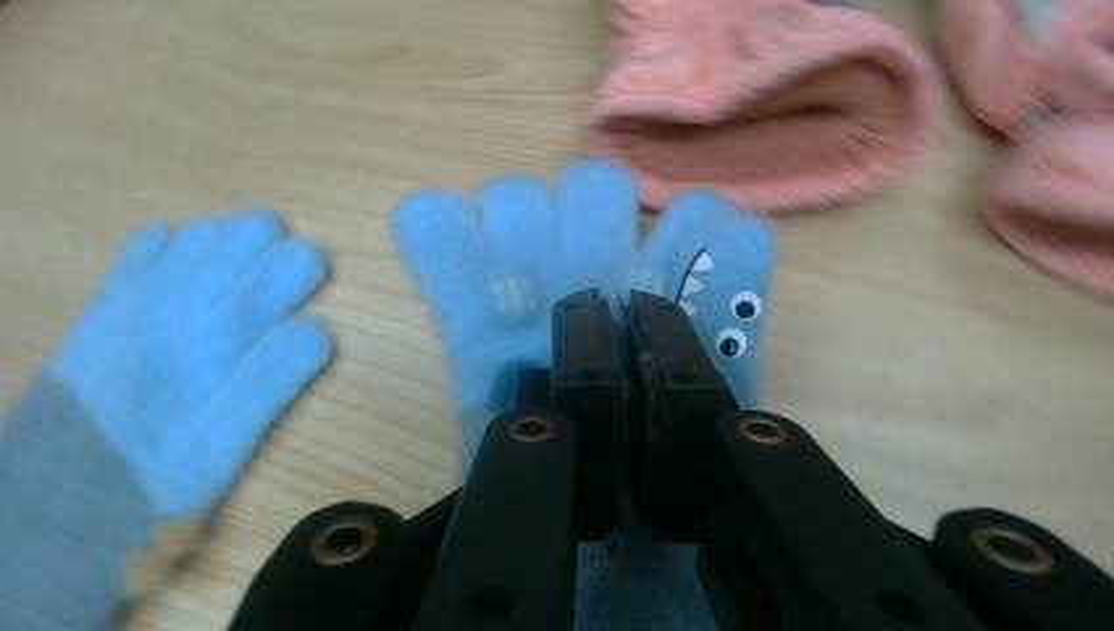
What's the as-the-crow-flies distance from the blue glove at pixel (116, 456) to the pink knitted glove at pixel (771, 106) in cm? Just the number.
19.8

